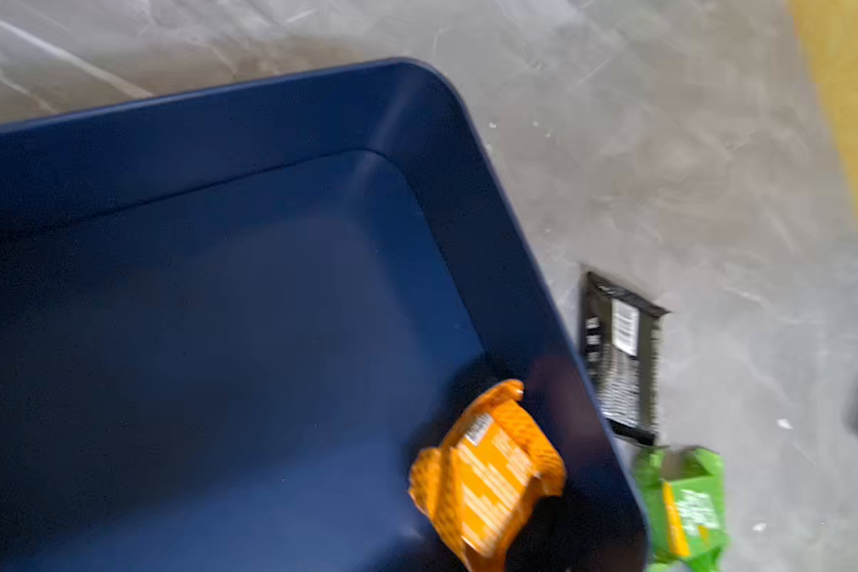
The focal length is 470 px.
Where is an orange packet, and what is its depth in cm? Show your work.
Location: (480, 491)
Edges: (444, 542), (563, 463)
Apparent size = √((563 − 444)² + (542 − 463)²) = 143 px
Physical size ≈ 5.7 cm
Depth = focal length × physical size ÷ apparent size = 470 × 5.7 ÷ 143 = 18.7 cm
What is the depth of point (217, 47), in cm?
19.2
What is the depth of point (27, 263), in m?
0.15
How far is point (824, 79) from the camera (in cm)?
44.8
